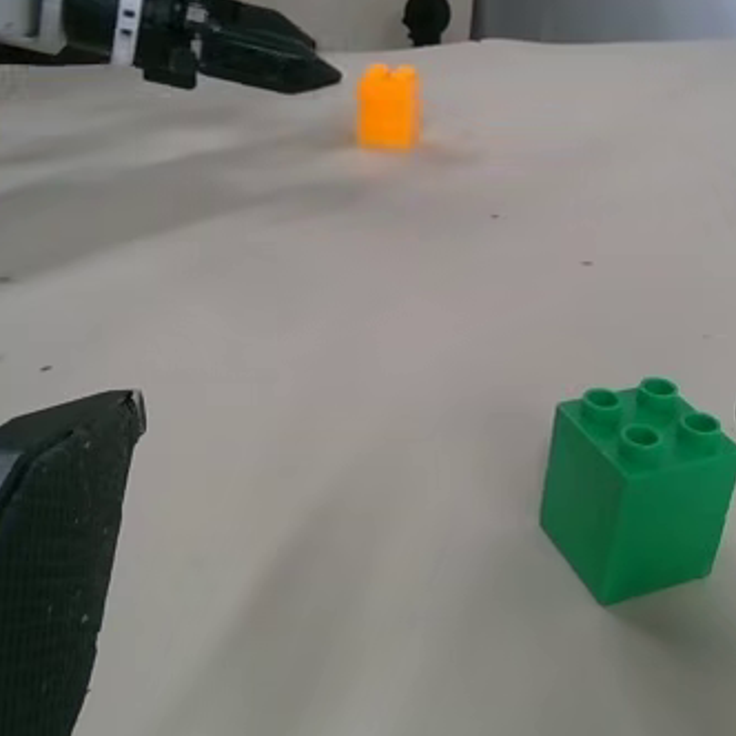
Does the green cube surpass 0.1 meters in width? no
